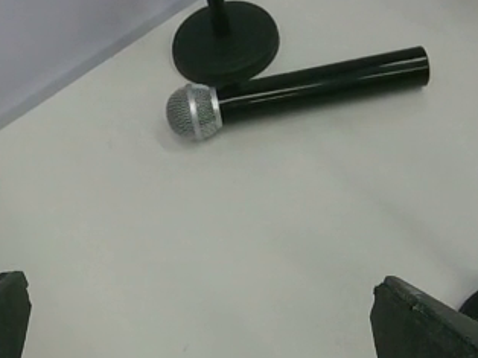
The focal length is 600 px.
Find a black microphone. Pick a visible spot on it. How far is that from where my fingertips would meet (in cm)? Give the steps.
Where the fingertips would meet: at (195, 292), depth ≈ 14.9 cm
Black microphone: at (200, 108), depth ≈ 51.7 cm
Ahead = object depth - fingertip depth = 51.7 - 14.9 = 36.8 cm
Right of the fingertips ≈ 0.6 cm
Down from the fingertips ≈ -11.2 cm
Distance = sqrt(ahead^2 + right^2 + down^2) = sqrt(36.8^2 + 0.6^2 + (-11.2)^2) = 38.5 cm
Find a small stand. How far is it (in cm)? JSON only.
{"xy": [226, 43], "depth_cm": 59.2}
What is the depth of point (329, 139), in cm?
52.4
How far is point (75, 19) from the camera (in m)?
0.630
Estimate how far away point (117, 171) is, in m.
0.557
